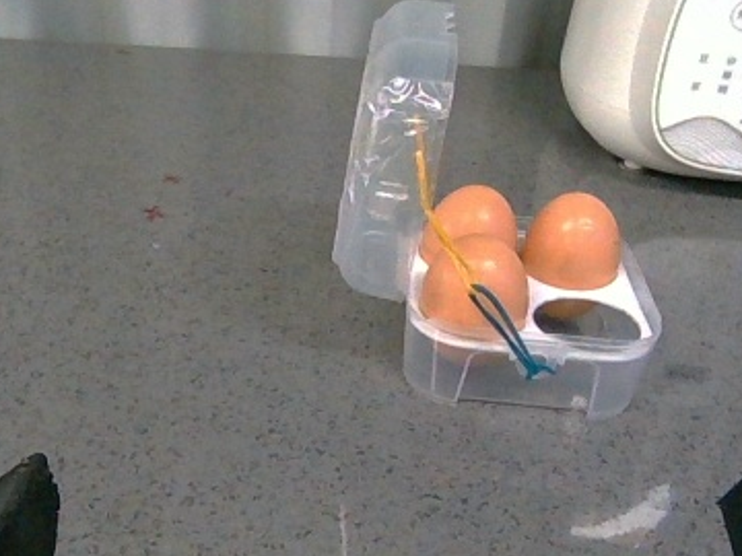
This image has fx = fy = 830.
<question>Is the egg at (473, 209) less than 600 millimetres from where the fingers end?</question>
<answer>yes</answer>
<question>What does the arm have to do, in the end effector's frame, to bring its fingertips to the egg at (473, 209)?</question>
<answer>57 millimetres to the right, 67 millimetres down and 247 millimetres forward</answer>
